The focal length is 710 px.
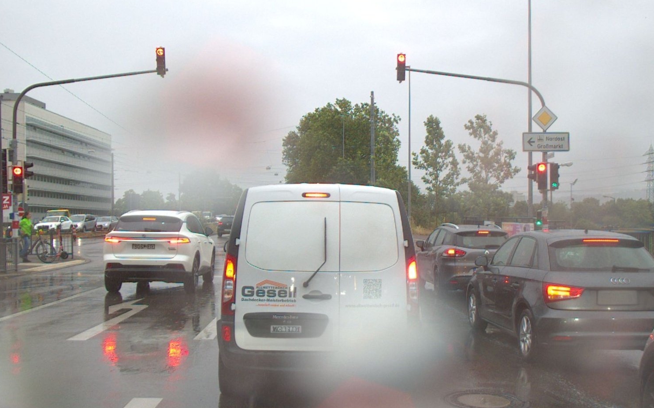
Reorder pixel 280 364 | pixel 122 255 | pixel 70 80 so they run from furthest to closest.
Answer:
pixel 70 80 → pixel 122 255 → pixel 280 364

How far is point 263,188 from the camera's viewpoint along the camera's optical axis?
586 cm

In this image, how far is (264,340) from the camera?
18.6 ft

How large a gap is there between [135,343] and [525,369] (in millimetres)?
8903

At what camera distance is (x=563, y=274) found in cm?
736

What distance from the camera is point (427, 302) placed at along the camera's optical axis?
5827 millimetres

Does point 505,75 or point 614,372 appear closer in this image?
point 614,372

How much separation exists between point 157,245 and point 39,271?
25.7ft

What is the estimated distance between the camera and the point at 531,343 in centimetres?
766

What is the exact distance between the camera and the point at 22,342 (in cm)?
2258

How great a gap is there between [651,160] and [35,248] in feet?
65.6

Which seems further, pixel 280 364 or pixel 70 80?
pixel 70 80

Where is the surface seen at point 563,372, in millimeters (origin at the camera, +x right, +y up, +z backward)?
(2417, -1639, -7195)

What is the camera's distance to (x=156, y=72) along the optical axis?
23.1m

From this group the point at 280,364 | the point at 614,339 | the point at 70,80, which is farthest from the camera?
the point at 70,80

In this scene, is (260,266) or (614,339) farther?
(614,339)

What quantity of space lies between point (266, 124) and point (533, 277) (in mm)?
3417

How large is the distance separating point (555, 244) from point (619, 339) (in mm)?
1196

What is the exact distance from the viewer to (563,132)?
23093mm

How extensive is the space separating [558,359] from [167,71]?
18.0 m

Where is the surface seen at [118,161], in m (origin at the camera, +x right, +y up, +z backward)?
(-4.16, 0.81, -14.32)

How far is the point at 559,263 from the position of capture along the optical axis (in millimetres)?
7423

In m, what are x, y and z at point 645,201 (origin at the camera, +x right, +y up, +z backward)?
(10.05, 0.07, -22.27)
